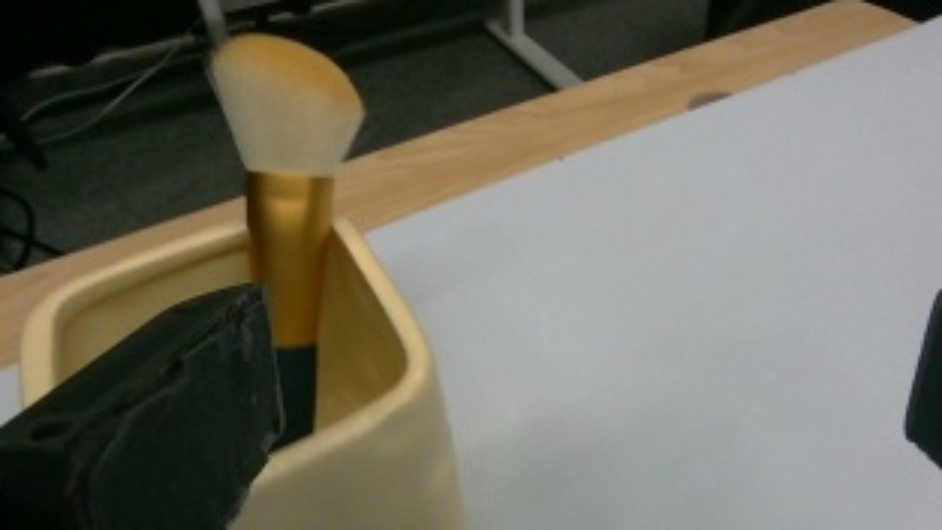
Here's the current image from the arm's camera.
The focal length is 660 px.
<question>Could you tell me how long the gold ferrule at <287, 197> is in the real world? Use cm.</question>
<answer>4.4</answer>
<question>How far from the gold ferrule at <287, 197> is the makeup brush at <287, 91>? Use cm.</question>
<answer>2.6</answer>
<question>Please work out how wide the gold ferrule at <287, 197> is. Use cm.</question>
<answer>1.8</answer>
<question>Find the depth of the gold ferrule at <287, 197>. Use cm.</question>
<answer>16.4</answer>
